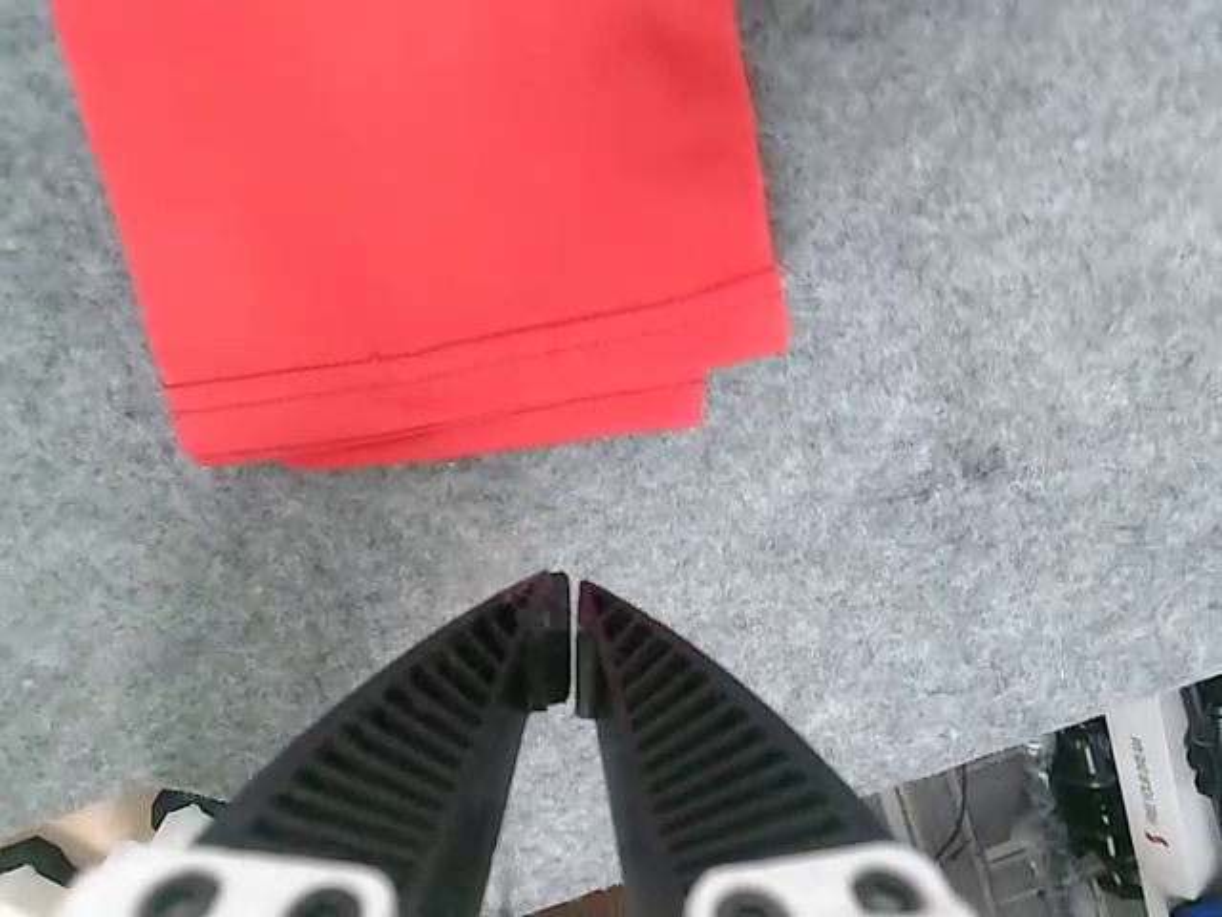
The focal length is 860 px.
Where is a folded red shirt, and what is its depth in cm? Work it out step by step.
Position in the image: (421, 190)
Endpoints: (123, 234), (770, 234)
Apparent size = 770 − 123 = 647 px
Physical size ≈ 14.8 cm
Distance = focal length × physical size / apparent size = 860 × 14.8 / 647 = 19.7 cm
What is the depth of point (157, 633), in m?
0.248
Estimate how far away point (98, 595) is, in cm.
24.3
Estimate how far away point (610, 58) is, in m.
0.190
